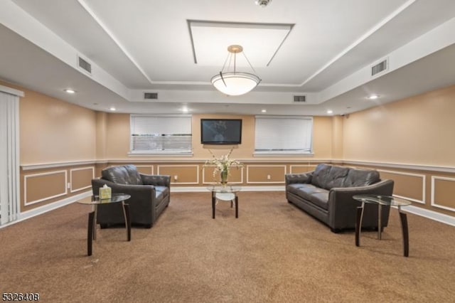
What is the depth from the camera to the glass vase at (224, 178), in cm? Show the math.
Opposite edges: (224, 169), (223, 186)
Actual span parallel to the image plane ≈ 32.1 cm
Span in pixels = √((224 − 223)² + (186 − 169)²) = 17 px
Focal length ≈ 220 px
Distance = focal length × actual span / span in pixels = 220 × 32.1 / 17 = 415.4 cm
